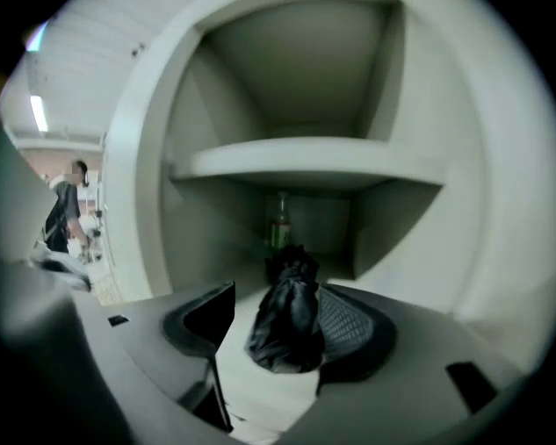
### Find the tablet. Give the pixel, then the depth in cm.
The camera can't see the tablet from here.

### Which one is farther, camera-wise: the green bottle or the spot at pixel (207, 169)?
The green bottle.

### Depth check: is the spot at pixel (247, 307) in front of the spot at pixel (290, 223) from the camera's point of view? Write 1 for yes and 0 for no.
1

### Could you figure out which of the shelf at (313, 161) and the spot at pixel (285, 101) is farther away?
The spot at pixel (285, 101).

